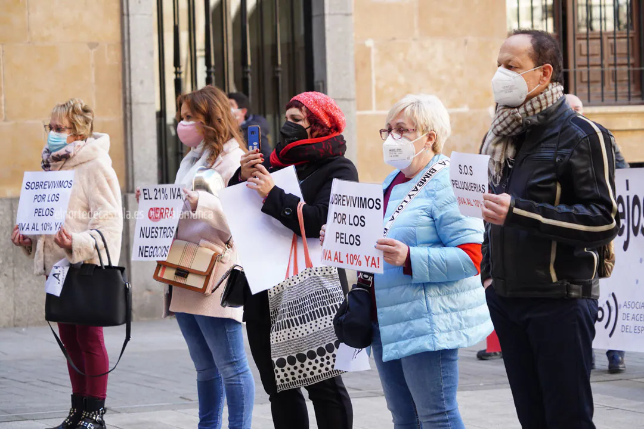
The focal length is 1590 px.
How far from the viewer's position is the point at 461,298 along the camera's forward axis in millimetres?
6383

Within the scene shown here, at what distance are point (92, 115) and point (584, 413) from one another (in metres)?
4.93

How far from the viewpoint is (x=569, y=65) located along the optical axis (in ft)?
69.2

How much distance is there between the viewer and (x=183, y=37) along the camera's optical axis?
18297mm

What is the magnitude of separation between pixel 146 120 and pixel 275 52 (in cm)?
224

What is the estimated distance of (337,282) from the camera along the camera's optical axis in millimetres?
7029

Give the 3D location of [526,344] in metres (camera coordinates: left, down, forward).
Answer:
(-0.74, 0.47, 5.79)

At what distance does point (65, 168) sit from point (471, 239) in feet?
12.5

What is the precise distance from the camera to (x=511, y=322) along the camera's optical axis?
19.1ft

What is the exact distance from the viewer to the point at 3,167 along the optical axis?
1654 cm

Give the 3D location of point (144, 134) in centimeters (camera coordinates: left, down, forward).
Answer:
(192, -86, 1718)

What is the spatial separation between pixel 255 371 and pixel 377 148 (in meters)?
6.37

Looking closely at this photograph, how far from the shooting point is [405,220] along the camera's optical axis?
20.8 feet

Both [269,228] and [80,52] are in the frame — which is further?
[80,52]

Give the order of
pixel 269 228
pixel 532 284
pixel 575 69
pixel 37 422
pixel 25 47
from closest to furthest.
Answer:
1. pixel 532 284
2. pixel 269 228
3. pixel 37 422
4. pixel 25 47
5. pixel 575 69

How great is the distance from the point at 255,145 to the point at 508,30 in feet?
45.2

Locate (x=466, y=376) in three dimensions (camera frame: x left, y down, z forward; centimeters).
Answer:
(-108, 122, 1197)

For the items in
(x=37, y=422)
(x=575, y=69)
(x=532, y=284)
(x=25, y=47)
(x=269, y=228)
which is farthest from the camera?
(x=575, y=69)

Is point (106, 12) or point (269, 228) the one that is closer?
point (269, 228)

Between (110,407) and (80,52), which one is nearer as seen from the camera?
(110,407)

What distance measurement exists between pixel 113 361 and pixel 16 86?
455 centimetres

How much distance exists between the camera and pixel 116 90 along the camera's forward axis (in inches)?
674

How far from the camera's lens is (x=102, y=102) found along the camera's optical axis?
17042 mm
